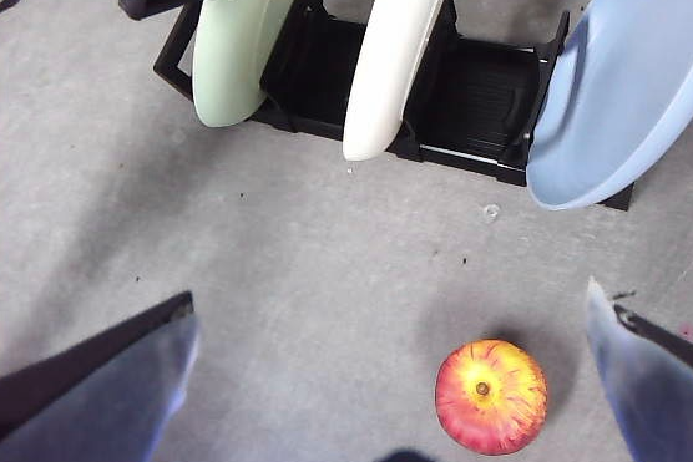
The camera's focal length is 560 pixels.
**You're trying to reach the apple. Move left or right?**
right

**From the camera, how far is the apple?**
~8.7 centimeters

